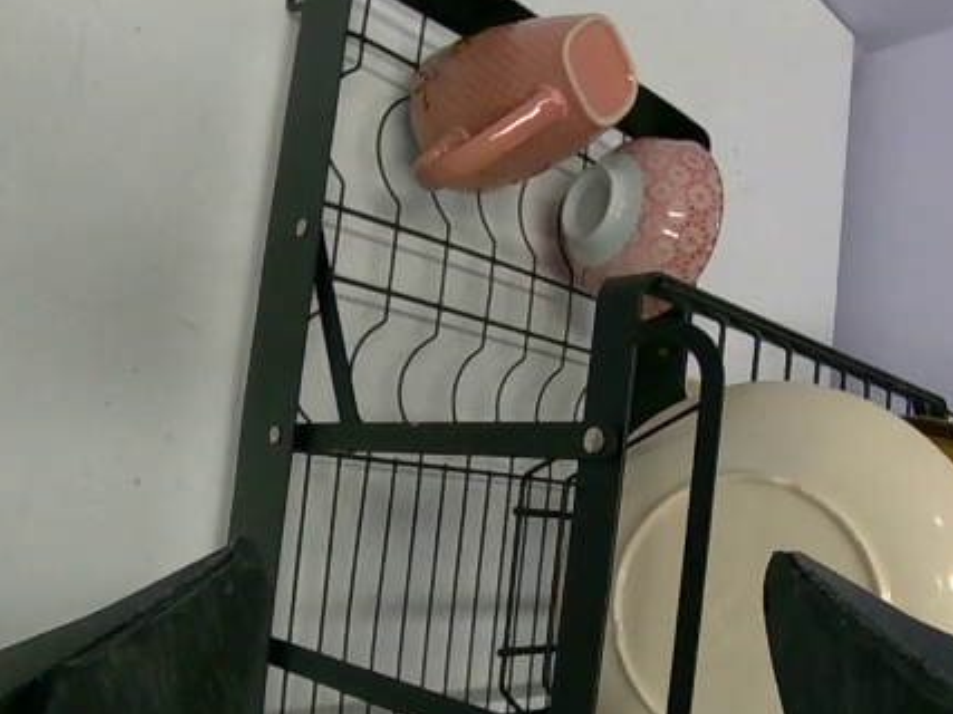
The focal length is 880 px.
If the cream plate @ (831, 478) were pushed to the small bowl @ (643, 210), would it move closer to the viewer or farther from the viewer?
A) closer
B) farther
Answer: B)
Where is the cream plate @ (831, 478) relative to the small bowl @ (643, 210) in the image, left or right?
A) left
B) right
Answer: B)
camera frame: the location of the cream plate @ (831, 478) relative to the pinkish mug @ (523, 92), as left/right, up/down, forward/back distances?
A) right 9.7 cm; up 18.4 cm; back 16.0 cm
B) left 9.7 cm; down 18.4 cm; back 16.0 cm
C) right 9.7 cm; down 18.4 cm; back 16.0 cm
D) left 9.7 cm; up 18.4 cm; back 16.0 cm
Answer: C)
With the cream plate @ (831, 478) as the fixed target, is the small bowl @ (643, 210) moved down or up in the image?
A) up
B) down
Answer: B)
